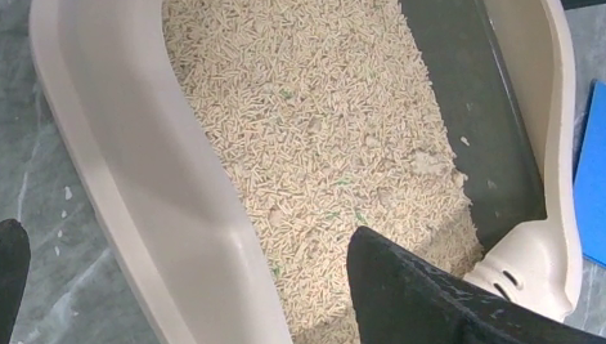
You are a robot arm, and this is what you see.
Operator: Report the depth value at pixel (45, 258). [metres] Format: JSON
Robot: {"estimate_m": 0.271}
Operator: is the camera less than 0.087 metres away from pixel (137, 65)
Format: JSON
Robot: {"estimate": false}
